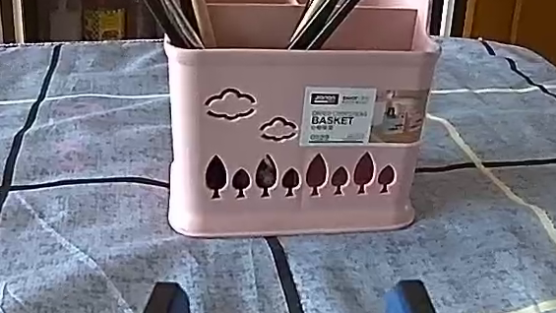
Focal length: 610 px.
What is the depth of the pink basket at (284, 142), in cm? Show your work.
Real size: about 13.8 cm
Edge pixels: (170, 97), (427, 97)
Size in the image = 427 - 170 = 257 px
Depth = focal length * real size / size in the image = 610 * 13.8 / 257 = 32.8 cm
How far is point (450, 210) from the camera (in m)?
0.371
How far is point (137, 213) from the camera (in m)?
0.350
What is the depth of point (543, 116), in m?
0.501
